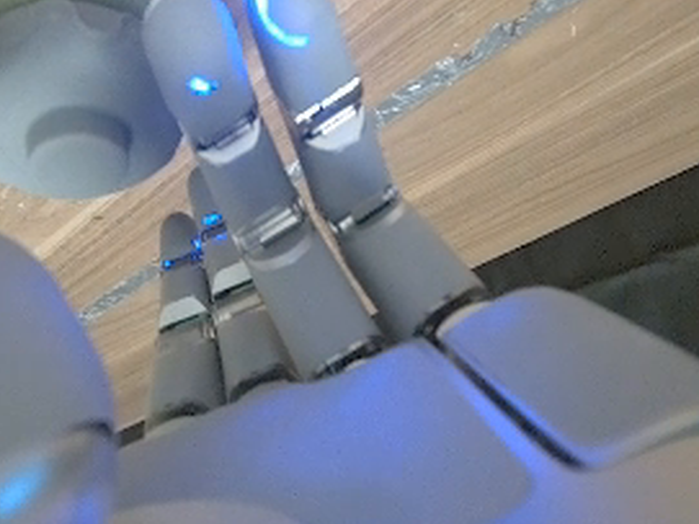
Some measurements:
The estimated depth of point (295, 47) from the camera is 100 mm.
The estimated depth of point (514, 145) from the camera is 382 mm.
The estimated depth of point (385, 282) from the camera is 107 mm.
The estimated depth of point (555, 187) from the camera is 449 mm.
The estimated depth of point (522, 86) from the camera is 332 mm.
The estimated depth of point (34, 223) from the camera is 302 mm.
